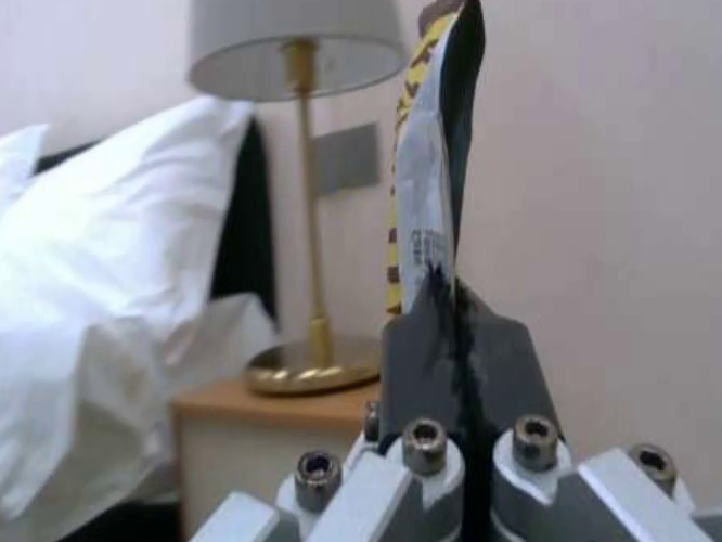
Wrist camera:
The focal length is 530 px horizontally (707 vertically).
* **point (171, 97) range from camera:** 131.5 centimeters.
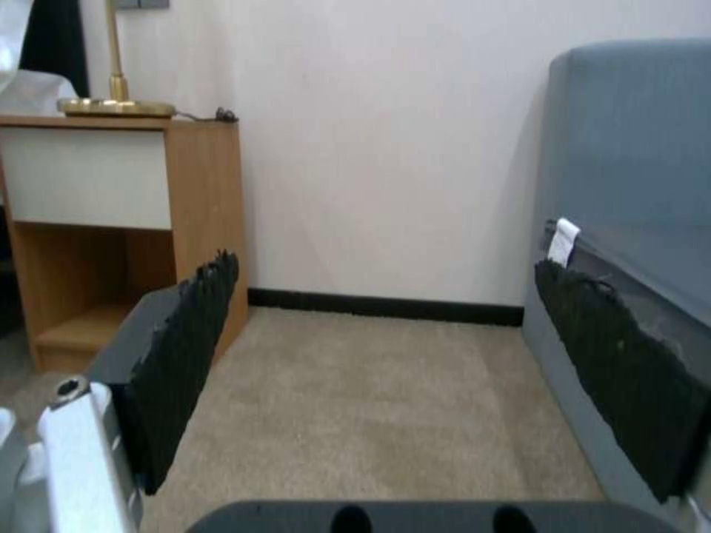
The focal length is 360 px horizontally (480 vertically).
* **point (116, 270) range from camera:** 105.8 centimeters.
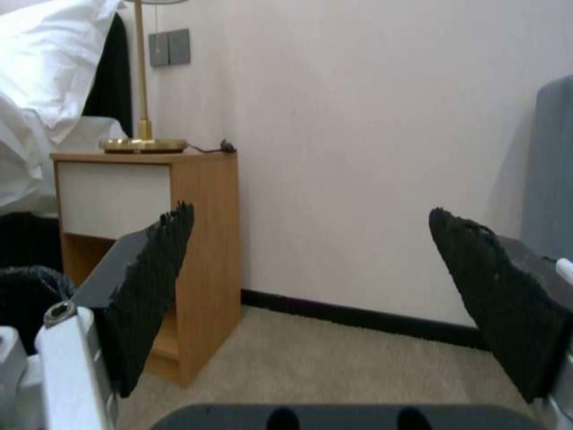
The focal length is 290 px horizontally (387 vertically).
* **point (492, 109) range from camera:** 79.6 centimeters.
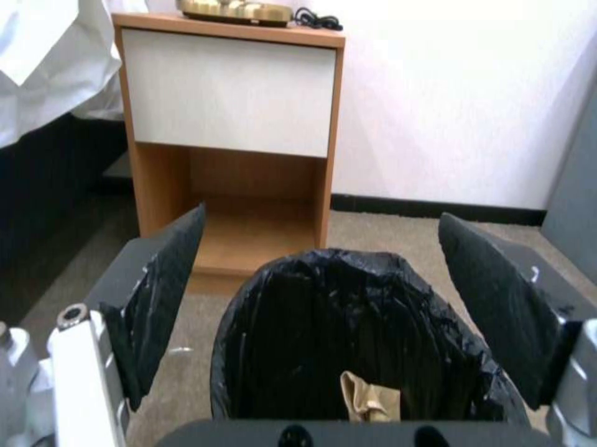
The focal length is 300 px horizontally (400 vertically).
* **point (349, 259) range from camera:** 37.4 centimeters.
